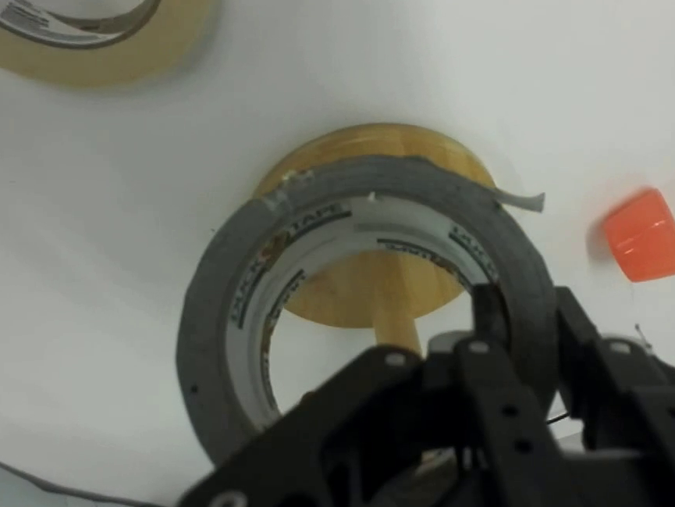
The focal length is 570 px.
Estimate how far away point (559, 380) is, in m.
0.152
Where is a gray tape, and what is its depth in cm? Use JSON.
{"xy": [365, 200], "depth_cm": 16.3}
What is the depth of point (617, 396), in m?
0.112
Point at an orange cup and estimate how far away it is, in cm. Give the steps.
Location: (646, 241)
Edge pixels: (626, 203), (663, 276)
Size in the image = sqrt((663 - 626)^2 + (276 - 203)^2) = 82 px
Physical size: about 5.4 cm
Depth = focal length * physical size / size in the image = 570 * 5.4 / 82 = 37.5 cm
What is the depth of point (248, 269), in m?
0.159
